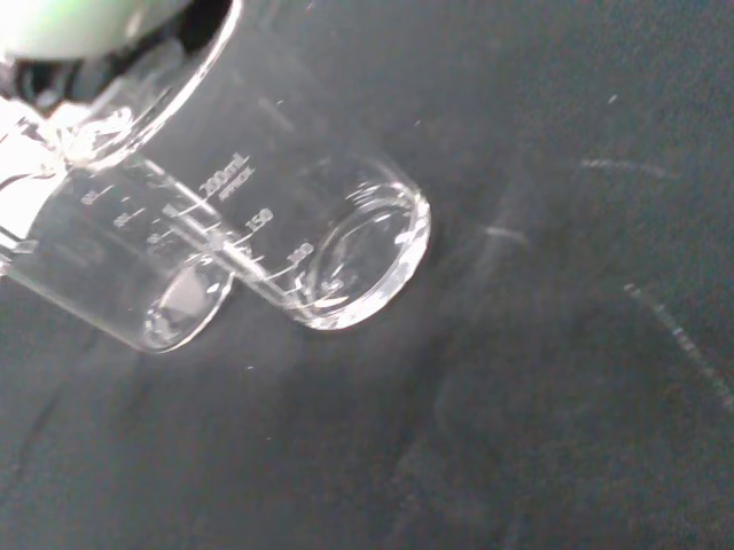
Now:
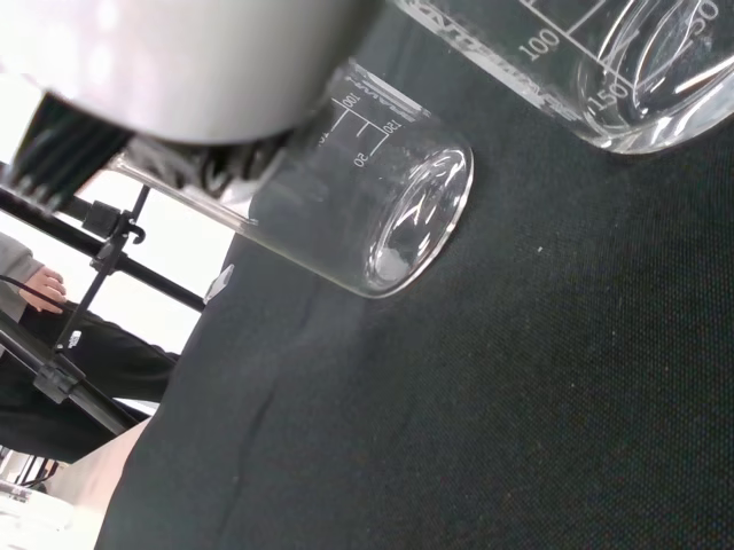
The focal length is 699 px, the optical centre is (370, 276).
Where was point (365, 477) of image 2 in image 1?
[121, 493]
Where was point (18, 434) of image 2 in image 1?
out of view
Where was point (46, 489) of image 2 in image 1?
out of view
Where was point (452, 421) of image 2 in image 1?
[182, 468]
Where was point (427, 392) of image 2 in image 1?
[171, 443]
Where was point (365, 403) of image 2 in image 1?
[129, 437]
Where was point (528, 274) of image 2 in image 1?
[243, 381]
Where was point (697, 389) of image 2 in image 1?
[296, 487]
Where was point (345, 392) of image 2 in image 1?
[116, 423]
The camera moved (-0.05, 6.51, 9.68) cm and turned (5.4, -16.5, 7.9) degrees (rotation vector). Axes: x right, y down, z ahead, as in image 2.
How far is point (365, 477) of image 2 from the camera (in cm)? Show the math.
In image 1: (121, 493)
Lens distortion: small
Without the rotation = (121, 493) rotated by (-5.4, 16.5, -7.9) degrees = (362, 573)
Shift in y = 573 − 477 = 96 px
Pixels from centre = 573 − 276 = 297 px
Depth = (focal length × move down − pixels from centre × move ahead) / shift = (699 × 6.51 − 297 × 9.68) / 96 = (4550.49 − 2874.96) / 96 = 1675.53 / 96 = 17.5 cm
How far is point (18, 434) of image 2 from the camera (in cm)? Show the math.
In image 1: out of view, so can't triangulate
Estimated depth ≈ 152.2 cm
